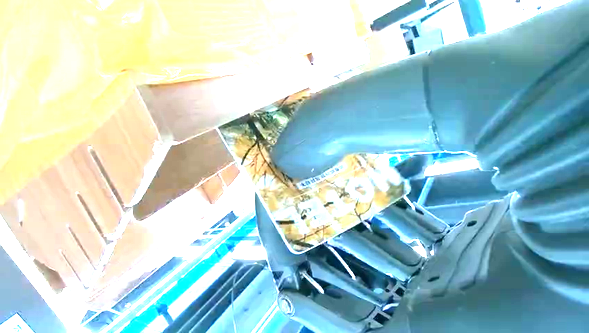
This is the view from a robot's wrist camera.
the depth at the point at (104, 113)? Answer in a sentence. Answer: The depth at the point at (104, 113) is 7.1 cm.
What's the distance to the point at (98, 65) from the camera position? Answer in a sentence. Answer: From the lens, the point at (98, 65) is about 6.3 cm away.
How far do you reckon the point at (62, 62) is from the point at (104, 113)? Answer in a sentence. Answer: Going straight from the point at (62, 62) to the point at (104, 113) covers 1.4 cm.
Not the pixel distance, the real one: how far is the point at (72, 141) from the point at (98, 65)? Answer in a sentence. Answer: Measured in 3D, the distance from the point at (72, 141) to the point at (98, 65) is 3.2 cm.
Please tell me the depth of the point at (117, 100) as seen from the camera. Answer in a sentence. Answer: From the viewpoint of this photo, the point at (117, 100) is 6.7 cm away.
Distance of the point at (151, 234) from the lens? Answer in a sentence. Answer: In camera coordinates, the point at (151, 234) has a depth of 18.1 cm.
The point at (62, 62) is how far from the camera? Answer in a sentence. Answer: In this image, the depth of the point at (62, 62) is roughly 6.7 cm.
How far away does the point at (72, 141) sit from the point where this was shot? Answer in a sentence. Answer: The point at (72, 141) appears at a camera distance of 8.3 cm.
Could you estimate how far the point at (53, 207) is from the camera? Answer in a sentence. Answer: From where the picture was taken, the point at (53, 207) is about 10.6 cm away.
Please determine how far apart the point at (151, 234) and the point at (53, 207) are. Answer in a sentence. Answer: The point at (151, 234) and the point at (53, 207) are 7.9 cm apart.
